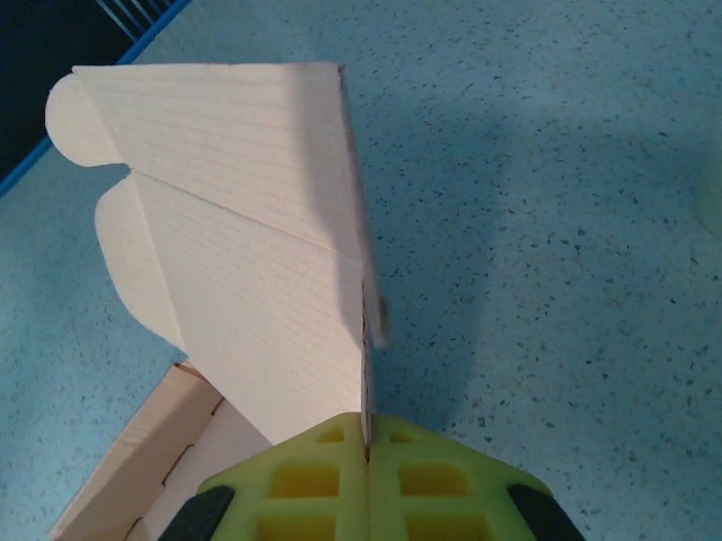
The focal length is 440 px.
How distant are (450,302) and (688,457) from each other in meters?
0.11

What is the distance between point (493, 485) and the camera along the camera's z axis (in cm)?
6.3

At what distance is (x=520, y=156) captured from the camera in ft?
0.84

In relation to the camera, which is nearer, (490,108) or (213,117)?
(213,117)

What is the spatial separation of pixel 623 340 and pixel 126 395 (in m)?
0.29

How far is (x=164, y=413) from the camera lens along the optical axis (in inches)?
9.22

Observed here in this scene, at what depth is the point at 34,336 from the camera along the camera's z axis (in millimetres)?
369

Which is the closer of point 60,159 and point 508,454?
point 508,454

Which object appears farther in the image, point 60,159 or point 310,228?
point 60,159

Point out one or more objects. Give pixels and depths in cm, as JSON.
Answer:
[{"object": "lid panel", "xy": [243, 260], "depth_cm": 13.6}]

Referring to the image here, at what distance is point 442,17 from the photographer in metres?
0.35

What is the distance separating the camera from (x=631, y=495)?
164 millimetres

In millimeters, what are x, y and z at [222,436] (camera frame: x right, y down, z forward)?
(-79, 92, 249)

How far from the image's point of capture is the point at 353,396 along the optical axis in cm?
12.3

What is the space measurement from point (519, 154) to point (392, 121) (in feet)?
0.33

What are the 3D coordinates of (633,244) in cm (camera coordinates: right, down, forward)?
(12.7, -1.5, 20.6)

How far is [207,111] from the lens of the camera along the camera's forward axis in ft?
0.37

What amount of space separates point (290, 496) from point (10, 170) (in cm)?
71.5
